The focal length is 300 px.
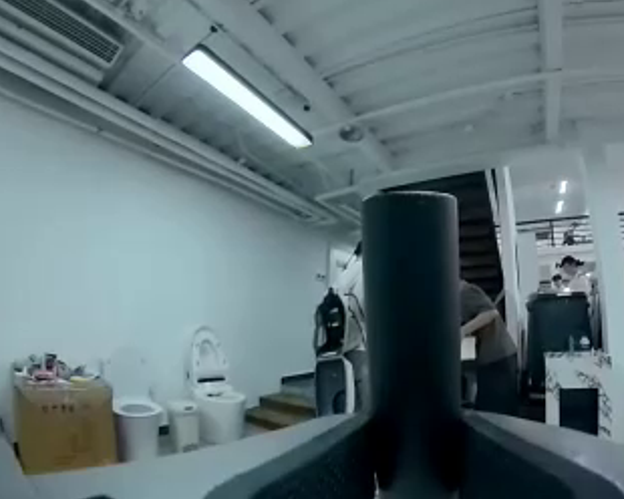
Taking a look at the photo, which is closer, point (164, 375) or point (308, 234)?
point (164, 375)

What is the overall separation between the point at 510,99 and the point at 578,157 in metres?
0.997

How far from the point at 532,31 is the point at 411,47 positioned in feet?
2.944

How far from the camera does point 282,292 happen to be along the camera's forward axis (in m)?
4.356

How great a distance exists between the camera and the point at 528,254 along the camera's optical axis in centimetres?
320.2

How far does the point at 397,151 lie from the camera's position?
3345 millimetres

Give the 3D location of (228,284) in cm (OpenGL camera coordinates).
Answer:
(-100.8, -41.3, -376.6)

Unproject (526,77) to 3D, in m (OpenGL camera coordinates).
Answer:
(1.463, 1.307, -1.666)

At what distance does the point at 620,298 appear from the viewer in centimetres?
160.0

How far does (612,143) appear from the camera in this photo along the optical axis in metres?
1.878

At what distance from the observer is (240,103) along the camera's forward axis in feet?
7.700

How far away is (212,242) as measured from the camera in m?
3.684

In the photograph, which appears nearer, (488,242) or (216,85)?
(216,85)

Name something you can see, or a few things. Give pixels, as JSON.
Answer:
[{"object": "grey-black cylinder", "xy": [413, 407]}]

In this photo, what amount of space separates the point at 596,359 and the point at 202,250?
3899mm

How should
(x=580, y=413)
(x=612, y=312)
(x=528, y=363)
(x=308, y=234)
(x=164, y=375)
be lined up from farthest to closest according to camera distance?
(x=308, y=234) → (x=164, y=375) → (x=528, y=363) → (x=612, y=312) → (x=580, y=413)

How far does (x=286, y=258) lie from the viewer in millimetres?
4486

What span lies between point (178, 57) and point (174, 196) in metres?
1.513
